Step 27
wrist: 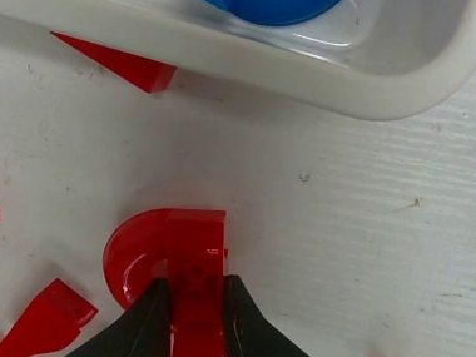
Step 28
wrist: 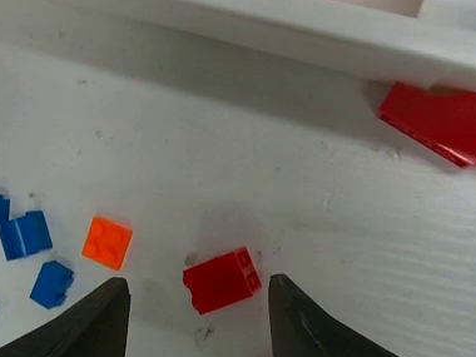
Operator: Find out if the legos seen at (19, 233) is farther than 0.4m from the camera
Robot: no
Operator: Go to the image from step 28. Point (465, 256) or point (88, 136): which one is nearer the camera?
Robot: Depth-wise, of point (465, 256) and point (88, 136), the nearer is point (465, 256).
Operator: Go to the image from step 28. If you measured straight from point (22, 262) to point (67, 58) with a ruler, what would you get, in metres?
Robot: Taking depth into account, point (22, 262) and point (67, 58) are 0.082m apart.
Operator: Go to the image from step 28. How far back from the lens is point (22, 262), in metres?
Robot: The depth of point (22, 262) is 0.193m.
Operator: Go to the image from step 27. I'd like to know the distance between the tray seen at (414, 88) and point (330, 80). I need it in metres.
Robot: In the real scene, the tray seen at (414, 88) and point (330, 80) are separated by 0.013m, point to point.
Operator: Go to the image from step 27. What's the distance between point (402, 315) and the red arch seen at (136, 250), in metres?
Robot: Straight-line distance, point (402, 315) to the red arch seen at (136, 250): 0.086m.
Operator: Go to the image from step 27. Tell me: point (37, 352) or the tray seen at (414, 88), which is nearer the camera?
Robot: Between point (37, 352) and the tray seen at (414, 88), the one closer to the camera is the tray seen at (414, 88).
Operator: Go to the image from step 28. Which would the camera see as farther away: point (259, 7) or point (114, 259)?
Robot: From the camera's viewpoint, the farther of point (259, 7) and point (114, 259) is point (114, 259).
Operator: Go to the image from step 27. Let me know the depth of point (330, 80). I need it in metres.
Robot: The distance from the camera to point (330, 80) is 0.082m.
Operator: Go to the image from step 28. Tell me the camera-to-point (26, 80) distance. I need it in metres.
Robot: Point (26, 80) appears at a camera distance of 0.194m.
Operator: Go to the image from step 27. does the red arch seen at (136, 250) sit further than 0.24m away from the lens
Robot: no
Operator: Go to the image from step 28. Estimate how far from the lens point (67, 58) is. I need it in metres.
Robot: Point (67, 58) sits 0.190m from the camera.
